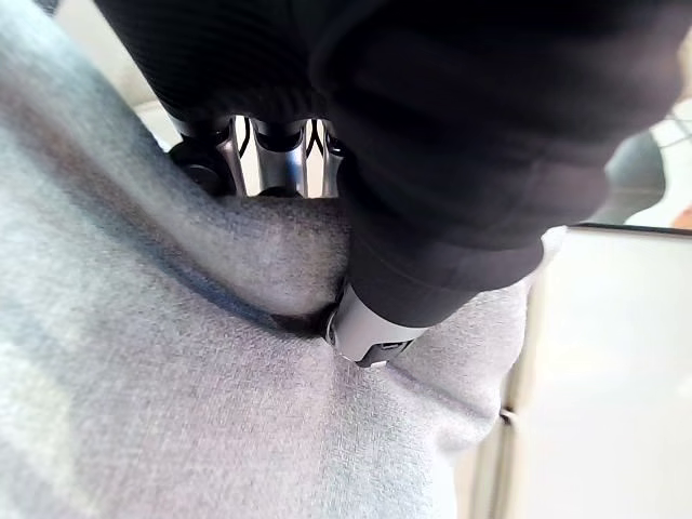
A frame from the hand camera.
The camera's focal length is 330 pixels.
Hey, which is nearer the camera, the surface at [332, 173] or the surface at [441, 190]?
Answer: the surface at [441, 190]
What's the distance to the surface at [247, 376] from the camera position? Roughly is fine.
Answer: roughly 104 mm
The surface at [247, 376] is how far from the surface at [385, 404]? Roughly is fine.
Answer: roughly 48 mm
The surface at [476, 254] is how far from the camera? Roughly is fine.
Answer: roughly 74 mm
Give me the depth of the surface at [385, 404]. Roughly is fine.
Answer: roughly 114 mm
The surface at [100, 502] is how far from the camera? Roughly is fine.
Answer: roughly 107 mm
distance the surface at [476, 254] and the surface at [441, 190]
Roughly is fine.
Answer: roughly 22 mm
